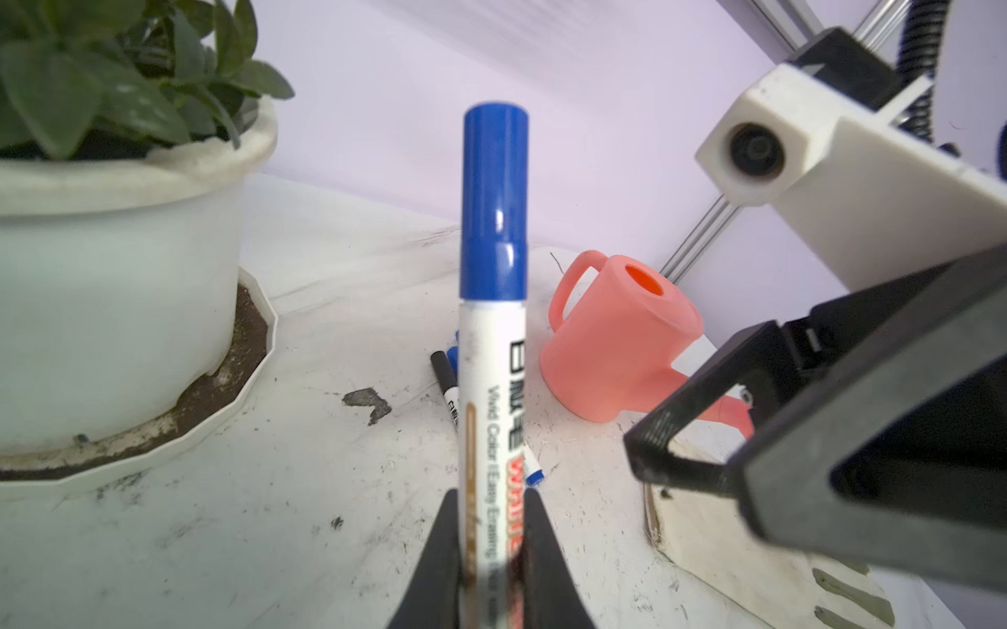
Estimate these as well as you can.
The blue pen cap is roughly 0.5 inches across.
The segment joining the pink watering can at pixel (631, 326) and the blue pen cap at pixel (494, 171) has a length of 9.6 inches.
